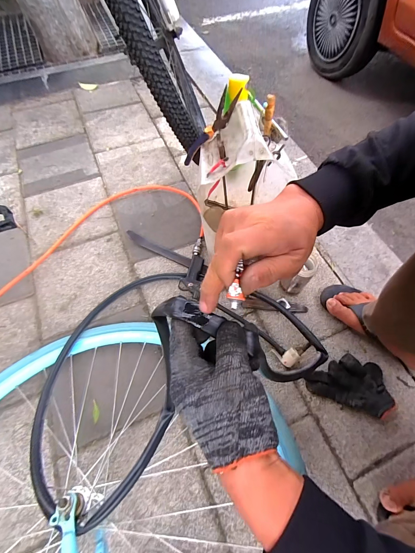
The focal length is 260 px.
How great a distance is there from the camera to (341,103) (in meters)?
1.361

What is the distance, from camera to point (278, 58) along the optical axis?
158.4 centimetres

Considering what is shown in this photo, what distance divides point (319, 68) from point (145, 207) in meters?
1.409

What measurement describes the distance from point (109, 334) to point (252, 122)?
528 millimetres

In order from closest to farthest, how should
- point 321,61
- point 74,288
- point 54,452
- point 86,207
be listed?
point 54,452 → point 74,288 → point 86,207 → point 321,61

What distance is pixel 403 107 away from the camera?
4.214 ft

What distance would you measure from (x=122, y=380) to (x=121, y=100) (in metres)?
1.097

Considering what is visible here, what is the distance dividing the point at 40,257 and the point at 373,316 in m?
0.825

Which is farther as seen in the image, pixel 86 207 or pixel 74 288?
pixel 86 207

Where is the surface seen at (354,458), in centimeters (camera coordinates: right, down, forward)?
(28.7, 35.7, 51.0)

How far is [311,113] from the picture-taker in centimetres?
132.9

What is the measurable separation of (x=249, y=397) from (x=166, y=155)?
35.56 inches

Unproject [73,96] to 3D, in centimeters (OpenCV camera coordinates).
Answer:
(-56.0, -75.2, 110.3)

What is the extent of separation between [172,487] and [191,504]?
45 millimetres

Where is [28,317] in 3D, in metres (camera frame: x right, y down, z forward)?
(-0.443, 0.103, 0.650)

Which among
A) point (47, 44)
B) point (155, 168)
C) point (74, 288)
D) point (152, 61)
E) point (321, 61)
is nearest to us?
point (152, 61)

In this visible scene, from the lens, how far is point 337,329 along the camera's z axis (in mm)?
642

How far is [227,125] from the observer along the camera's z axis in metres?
0.532

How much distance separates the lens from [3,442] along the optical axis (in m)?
0.528

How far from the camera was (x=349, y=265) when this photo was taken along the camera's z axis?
0.732 metres

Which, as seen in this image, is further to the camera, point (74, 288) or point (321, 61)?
point (321, 61)

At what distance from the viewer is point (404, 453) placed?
1.702ft
